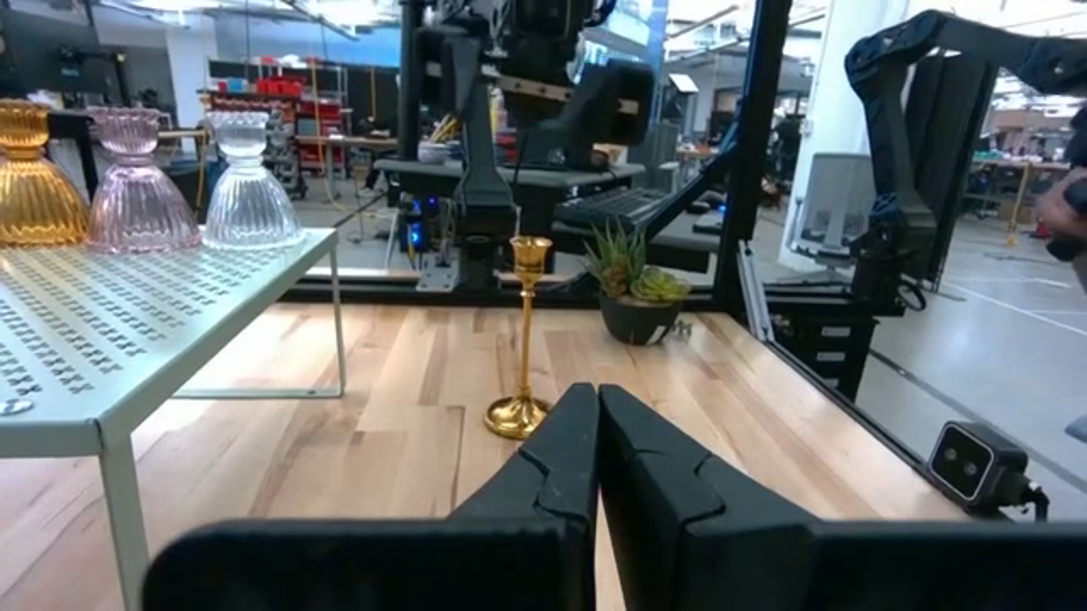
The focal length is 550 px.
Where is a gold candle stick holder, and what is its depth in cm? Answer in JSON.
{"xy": [515, 414], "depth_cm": 42.9}
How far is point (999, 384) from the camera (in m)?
1.915
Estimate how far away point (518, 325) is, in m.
0.617
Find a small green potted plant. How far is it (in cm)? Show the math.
Pixel: (642, 294)
Endpoints: (591, 246), (669, 329)
Apparent span = √((669 − 591)² + (329 − 246)²) = 114 px
True span ≈ 13.0 cm
Distance from the camera = focal length × true span ÷ apparent span = 550 × 13.0 ÷ 114 = 62.7 cm
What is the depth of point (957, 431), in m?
0.360
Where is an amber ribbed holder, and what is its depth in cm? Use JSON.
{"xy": [43, 206], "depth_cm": 34.6}
